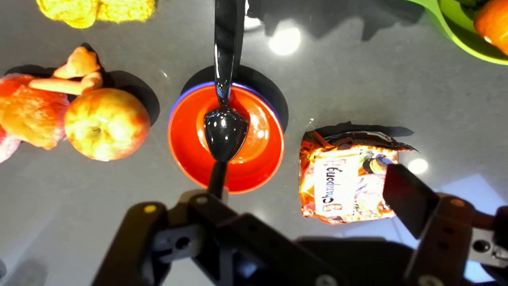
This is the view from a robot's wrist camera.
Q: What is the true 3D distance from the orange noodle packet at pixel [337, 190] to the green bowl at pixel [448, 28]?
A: Somewhere around 23.4 cm.
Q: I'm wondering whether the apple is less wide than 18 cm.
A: Yes.
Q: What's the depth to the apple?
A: Maybe 31.4 cm.
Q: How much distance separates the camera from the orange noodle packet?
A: About 39.8 cm from the camera.
